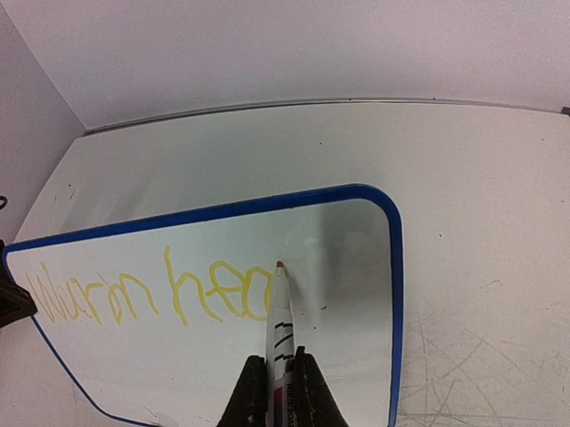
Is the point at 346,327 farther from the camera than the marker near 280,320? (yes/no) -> Yes
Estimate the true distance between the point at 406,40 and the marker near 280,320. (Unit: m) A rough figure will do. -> 0.47m
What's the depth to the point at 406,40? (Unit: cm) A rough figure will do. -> 40cm
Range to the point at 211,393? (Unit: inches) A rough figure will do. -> 8in
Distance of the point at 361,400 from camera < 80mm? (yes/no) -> No
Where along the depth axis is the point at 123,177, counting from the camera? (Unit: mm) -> 513mm
